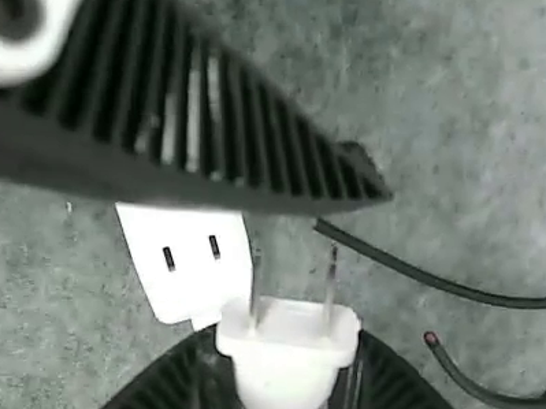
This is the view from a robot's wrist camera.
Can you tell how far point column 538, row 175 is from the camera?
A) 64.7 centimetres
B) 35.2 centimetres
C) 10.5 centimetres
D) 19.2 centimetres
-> D)
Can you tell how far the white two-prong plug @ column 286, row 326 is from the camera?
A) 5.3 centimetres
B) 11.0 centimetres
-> B)
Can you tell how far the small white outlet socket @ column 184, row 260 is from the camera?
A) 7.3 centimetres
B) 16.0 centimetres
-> B)
